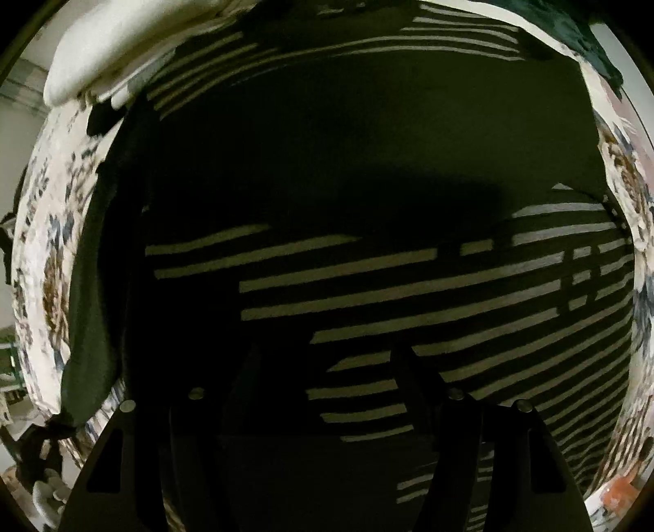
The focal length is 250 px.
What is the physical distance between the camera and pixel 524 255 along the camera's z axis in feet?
0.377

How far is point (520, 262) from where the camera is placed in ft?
0.380

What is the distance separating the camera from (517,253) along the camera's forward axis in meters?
0.116

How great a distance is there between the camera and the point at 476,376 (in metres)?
0.124

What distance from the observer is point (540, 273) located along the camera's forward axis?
11.4 centimetres

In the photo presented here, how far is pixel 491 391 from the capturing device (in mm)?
122

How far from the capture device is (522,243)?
11.5 cm

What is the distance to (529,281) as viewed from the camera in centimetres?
11.6
